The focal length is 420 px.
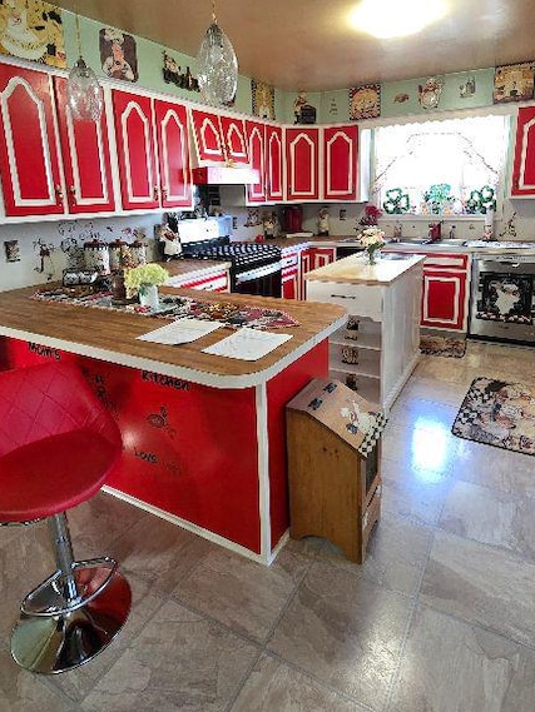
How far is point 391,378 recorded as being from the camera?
3028 mm

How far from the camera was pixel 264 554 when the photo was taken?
1855 millimetres

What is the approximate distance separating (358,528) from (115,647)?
93 centimetres

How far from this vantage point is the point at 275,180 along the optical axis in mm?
4507

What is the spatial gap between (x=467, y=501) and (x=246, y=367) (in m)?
1.46

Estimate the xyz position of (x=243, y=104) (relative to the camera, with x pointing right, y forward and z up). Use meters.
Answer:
(-0.24, 3.90, 2.56)

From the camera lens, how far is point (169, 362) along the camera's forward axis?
1.46m

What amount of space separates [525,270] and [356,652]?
3.40 meters

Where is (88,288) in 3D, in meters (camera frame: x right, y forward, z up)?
(-1.10, 2.57, 0.44)

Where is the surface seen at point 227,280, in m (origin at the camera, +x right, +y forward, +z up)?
(-0.33, 3.39, 0.65)

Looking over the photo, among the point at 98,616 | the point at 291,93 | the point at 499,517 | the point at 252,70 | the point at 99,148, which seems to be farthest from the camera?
the point at 291,93

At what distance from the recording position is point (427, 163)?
14.4ft

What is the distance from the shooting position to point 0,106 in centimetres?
206

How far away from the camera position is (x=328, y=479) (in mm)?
1761

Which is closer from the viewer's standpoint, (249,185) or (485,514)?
(485,514)

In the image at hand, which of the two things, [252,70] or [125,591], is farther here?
[252,70]

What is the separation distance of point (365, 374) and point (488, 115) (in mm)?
3028

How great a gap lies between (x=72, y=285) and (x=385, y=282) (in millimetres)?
1976

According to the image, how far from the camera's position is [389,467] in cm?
246

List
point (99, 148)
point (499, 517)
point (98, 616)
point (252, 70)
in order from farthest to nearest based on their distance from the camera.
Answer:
point (252, 70) → point (99, 148) → point (499, 517) → point (98, 616)

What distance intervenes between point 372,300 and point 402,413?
0.81 m

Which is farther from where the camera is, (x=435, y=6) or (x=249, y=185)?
(x=249, y=185)

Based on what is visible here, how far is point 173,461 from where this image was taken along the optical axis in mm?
1977
